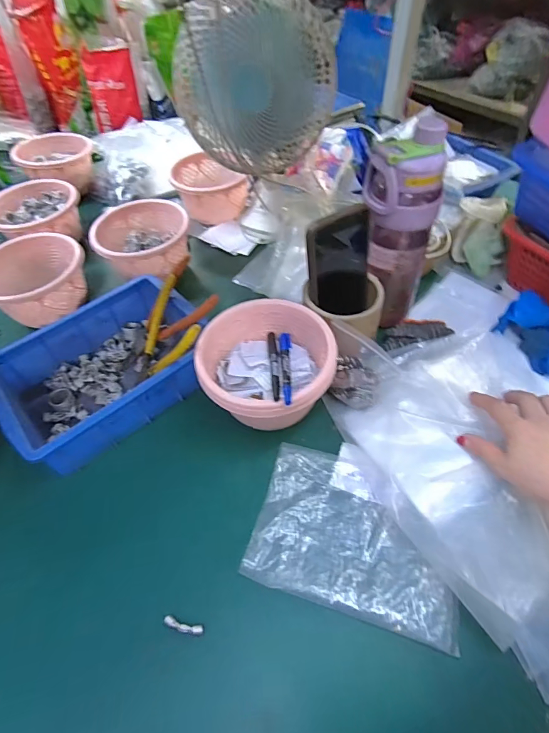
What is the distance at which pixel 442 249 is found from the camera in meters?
0.608

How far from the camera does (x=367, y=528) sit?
0.402 m

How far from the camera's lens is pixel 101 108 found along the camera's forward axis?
2.069 m

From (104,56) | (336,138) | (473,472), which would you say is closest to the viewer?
(473,472)

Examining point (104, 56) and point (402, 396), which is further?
point (104, 56)

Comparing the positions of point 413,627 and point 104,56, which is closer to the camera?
point 413,627

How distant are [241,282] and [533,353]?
1.411 feet

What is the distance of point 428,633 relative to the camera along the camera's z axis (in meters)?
0.342

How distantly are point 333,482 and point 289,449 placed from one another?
0.060 m

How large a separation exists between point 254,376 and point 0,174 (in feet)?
7.936

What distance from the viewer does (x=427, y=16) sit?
1.954 m

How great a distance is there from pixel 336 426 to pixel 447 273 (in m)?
0.341

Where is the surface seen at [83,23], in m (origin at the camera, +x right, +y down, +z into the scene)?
(-0.984, -1.766, 2.057)

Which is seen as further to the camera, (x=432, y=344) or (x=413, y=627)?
(x=432, y=344)

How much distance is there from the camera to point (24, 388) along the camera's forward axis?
517mm

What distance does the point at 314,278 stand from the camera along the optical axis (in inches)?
18.18

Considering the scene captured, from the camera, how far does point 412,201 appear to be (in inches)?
17.39

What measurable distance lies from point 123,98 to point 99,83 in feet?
0.624

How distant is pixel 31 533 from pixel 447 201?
2.469ft

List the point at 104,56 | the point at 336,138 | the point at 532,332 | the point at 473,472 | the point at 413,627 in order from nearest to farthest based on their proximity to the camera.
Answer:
the point at 413,627 → the point at 473,472 → the point at 532,332 → the point at 336,138 → the point at 104,56

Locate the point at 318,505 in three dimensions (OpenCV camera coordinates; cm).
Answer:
(4.6, 14.6, 41.9)

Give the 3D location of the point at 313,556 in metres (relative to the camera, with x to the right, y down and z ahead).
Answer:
(0.038, 0.185, 0.388)

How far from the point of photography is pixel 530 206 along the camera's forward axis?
19.99 inches
